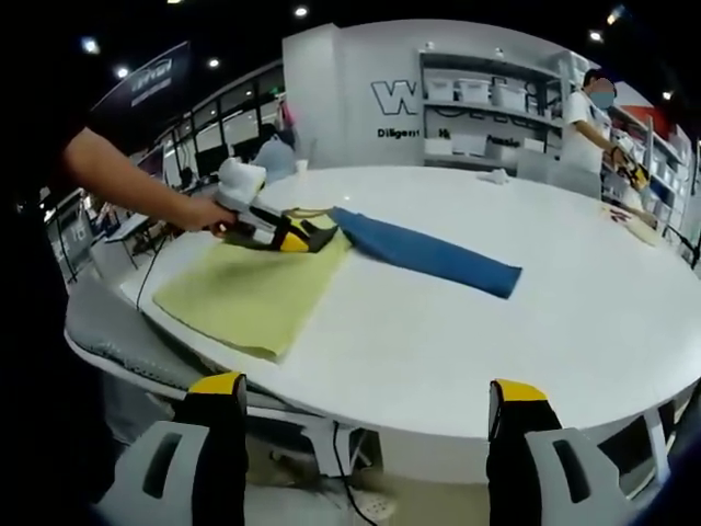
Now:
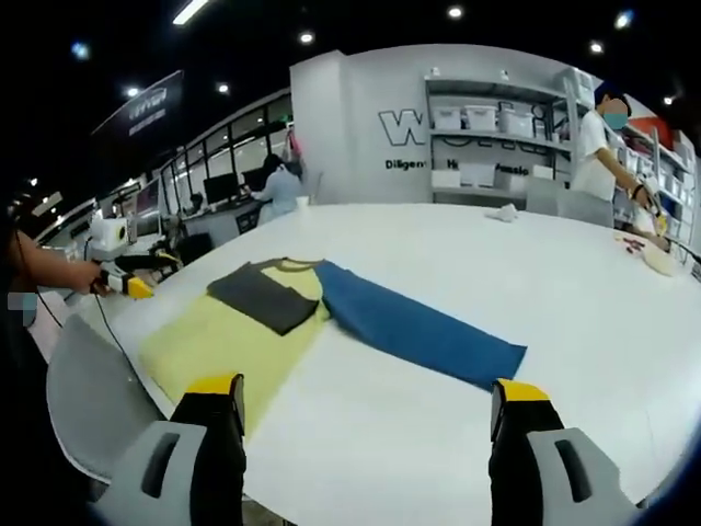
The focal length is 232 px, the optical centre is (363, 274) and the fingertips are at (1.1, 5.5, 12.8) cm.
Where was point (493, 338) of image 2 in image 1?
[492, 260]
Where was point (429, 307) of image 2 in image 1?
[437, 238]
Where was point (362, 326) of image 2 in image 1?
[385, 250]
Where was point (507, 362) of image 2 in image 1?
[506, 276]
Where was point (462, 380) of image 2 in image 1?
[471, 287]
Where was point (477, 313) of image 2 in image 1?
[477, 247]
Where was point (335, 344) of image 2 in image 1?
[360, 266]
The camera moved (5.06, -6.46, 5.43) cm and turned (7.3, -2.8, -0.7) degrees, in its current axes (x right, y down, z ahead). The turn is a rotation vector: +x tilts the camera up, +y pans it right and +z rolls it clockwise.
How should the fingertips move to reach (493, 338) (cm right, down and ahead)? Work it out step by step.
Same point in image 1: (492, 260)
Lens distortion: too large to triangulate
Estimated depth ≈ 27.7 cm
Right of the camera ≈ 17.9 cm
Down from the camera ≈ 8.9 cm
Offset = (right, down, depth) - fingertips = (17.9, 8.9, 27.7) - (1.1, 5.5, 12.8) = (16.8, 3.4, 14.9) cm
Between the fingers? no
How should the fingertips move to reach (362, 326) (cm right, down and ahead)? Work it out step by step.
Same point in image 1: (385, 250)
Lens distortion: small
Corrected for the turn = (385, 250) rotated by (-7.3, 2.8, 0.7) degrees = (396, 280)
Parallax in y = 280 - 326 = -46 px
Pixels from centre = 280 - 274 = 6 px
Depth = (focal length × move down - pixels from centre × move ahead) / parallax = (232 × (-6.46) - 6 × 5.43) / (-46) = (-1498.72 - 32.58) / (-46) = -1531.3 / (-46) = 33.3 cm
Right of the camera ≈ -0.3 cm
Down from the camera ≈ 7.6 cm
Offset = (right, down, depth) - fingertips = (-0.3, 7.6, 33.3) - (1.1, 5.5, 12.8) = (-1.4, 2.1, 20.5) cm
Between the fingers? no
